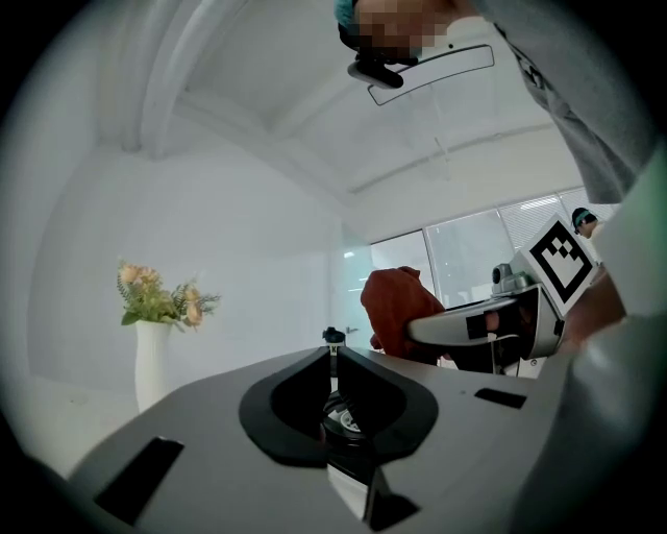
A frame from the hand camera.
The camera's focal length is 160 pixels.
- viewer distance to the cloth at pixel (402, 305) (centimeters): 15.0
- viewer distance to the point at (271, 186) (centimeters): 131.6
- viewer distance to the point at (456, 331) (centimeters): 10.9
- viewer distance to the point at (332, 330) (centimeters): 66.7
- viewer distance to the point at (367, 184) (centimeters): 251.1
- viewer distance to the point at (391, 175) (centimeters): 230.2
